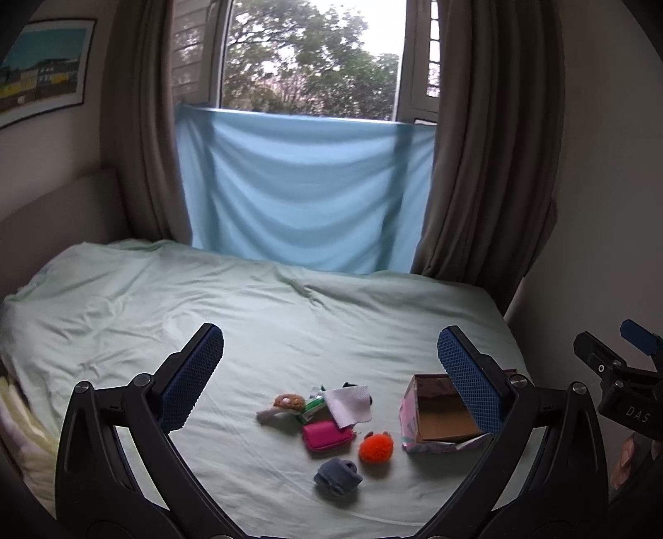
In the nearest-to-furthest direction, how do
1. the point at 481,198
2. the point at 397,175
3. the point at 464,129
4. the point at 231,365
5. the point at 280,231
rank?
the point at 231,365 → the point at 464,129 → the point at 481,198 → the point at 397,175 → the point at 280,231

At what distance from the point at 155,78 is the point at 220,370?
1.165m

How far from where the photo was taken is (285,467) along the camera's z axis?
1.371ft

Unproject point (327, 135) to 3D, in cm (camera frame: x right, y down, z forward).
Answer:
(-1.8, -52.4, 100.0)

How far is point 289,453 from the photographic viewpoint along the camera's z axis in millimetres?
451

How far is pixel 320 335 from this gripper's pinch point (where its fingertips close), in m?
0.684

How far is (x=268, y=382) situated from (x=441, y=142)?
3.278ft

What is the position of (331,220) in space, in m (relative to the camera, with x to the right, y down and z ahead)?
(0.000, -0.180, 1.190)

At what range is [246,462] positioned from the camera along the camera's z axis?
41.2cm

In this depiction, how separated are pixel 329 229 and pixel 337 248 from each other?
0.109 meters

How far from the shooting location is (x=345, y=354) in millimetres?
726

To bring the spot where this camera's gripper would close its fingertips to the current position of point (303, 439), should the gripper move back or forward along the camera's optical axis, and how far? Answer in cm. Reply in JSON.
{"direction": "forward", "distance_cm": 35.7}

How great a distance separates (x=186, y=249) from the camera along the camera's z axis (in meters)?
1.088

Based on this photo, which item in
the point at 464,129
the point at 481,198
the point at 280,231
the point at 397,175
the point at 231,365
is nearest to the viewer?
the point at 231,365

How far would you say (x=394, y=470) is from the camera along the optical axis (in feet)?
1.383

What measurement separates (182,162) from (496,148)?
4.857 feet

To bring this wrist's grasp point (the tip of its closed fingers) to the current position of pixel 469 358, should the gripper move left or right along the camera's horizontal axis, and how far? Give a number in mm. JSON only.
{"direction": "right", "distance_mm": 55}

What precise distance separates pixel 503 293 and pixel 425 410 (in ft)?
2.673

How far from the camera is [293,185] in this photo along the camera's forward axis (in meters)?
1.125

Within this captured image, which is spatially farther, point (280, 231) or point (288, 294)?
point (280, 231)

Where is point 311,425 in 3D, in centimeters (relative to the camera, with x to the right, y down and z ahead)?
(-4.8, 38.8, 50.7)

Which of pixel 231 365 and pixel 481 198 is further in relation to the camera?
pixel 481 198

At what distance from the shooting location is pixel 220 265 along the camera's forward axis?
3.392ft

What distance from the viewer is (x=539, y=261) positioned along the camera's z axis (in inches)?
35.63

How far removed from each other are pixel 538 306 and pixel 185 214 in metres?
1.755

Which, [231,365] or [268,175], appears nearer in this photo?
[231,365]

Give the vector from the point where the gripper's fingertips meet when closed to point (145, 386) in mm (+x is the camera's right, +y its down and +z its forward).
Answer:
(-63, 9, -69)
